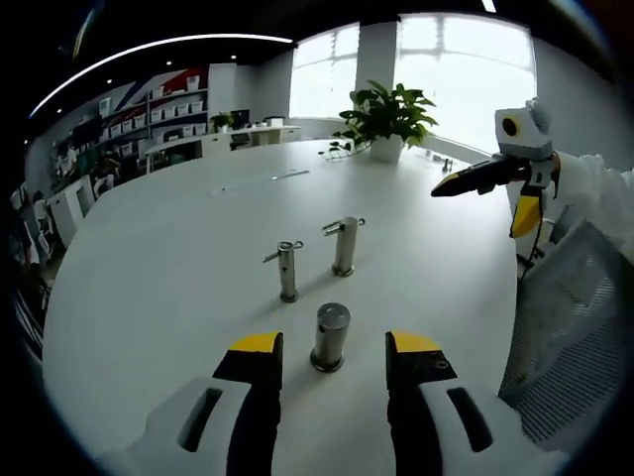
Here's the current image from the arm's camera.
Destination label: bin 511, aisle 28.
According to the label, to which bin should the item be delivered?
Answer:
Bin 511
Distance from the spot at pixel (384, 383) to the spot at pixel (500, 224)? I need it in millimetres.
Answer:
From the spot at pixel (500, 224) to the spot at pixel (384, 383) it is 526 mm.
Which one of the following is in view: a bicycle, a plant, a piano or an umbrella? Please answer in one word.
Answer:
Plant
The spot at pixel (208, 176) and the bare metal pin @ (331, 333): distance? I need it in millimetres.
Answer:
Straight-line distance, the spot at pixel (208, 176) to the bare metal pin @ (331, 333): 627 mm.
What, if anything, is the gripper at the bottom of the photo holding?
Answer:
The gripper is not holding anything.
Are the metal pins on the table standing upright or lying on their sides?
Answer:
Standing upright
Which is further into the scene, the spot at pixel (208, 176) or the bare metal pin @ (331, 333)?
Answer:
Ranking the spot at pixel (208, 176) and the bare metal pin @ (331, 333) by depth, the farther comes out as the spot at pixel (208, 176).
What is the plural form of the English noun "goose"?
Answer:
Geese
